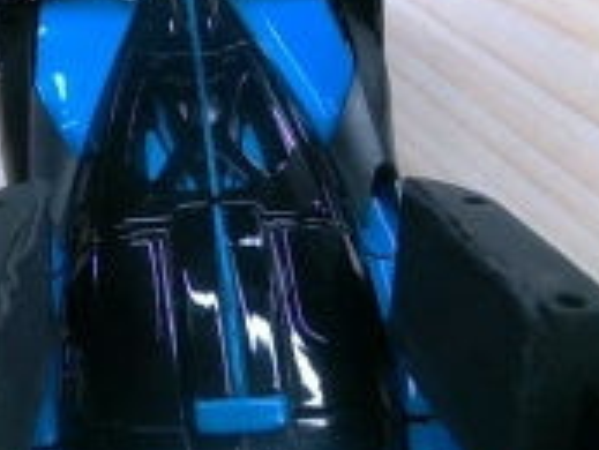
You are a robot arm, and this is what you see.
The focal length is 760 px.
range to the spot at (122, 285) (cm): 9
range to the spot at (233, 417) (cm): 8
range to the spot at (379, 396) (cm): 9
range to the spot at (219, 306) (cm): 8
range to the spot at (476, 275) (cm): 8
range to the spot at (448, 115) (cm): 16
